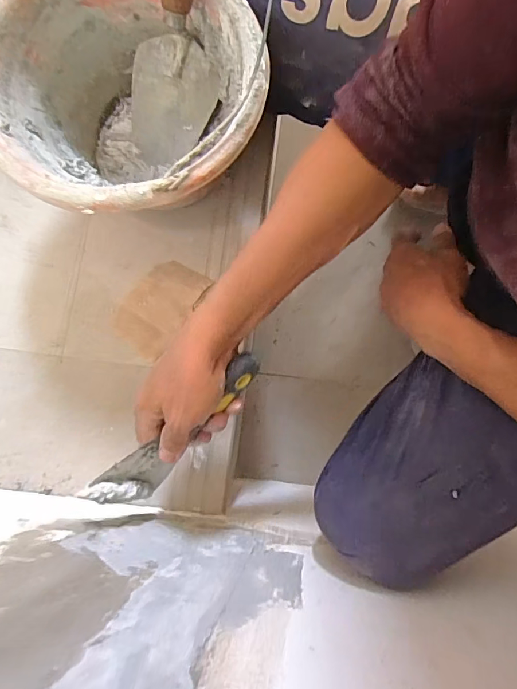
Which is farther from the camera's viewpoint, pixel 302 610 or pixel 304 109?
pixel 304 109

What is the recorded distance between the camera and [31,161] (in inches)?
14.56

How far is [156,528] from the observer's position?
1.481 feet

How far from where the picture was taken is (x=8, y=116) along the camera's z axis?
1.228 feet

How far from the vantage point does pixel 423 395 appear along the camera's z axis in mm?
378

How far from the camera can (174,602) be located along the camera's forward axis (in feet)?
1.108

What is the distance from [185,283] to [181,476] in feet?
0.689

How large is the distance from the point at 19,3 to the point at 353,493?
498 mm

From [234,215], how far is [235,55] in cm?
16.9

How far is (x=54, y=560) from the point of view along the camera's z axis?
379mm

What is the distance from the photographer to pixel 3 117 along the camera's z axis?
369mm

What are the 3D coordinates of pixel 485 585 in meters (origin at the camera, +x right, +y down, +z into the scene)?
(0.200, 0.206, 0.402)

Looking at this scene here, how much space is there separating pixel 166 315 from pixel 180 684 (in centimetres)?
32.2

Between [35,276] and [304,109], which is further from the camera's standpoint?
[35,276]

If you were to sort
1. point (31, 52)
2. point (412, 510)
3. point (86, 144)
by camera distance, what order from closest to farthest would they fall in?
point (412, 510), point (31, 52), point (86, 144)

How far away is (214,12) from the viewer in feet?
1.180

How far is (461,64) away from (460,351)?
8.06 inches

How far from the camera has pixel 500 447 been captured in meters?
0.341

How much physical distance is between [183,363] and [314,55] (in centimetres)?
29.9

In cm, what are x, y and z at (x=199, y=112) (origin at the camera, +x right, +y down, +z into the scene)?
(-6.1, -24.6, 43.9)

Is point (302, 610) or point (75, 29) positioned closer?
point (302, 610)

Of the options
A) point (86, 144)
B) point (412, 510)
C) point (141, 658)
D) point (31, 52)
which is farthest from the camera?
point (86, 144)

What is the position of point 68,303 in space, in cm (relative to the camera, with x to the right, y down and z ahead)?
(-21.0, -5.0, 50.9)
